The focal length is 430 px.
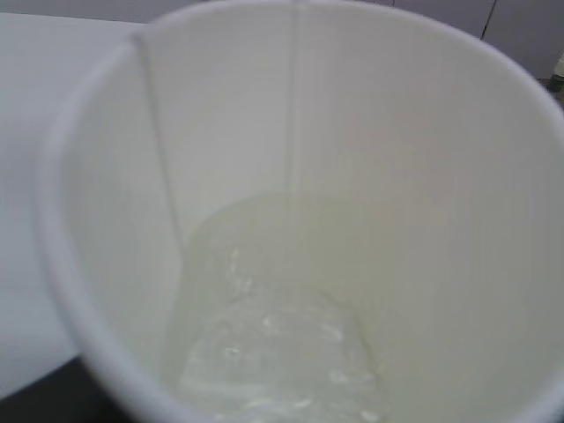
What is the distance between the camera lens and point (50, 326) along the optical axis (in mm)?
209

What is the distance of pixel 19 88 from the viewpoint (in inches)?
13.93

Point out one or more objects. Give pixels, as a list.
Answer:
- cup (370,142)

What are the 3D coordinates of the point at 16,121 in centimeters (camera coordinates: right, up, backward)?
(-19.6, 5.6, -32.3)

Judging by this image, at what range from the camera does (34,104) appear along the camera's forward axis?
340 mm

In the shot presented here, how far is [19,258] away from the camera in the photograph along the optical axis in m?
0.236

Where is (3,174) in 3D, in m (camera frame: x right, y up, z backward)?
(-0.180, 0.014, -0.282)

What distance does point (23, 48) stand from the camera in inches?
15.87

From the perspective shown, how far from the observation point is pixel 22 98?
345 millimetres

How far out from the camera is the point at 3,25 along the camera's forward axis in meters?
0.436

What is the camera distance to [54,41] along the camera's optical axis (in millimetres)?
418
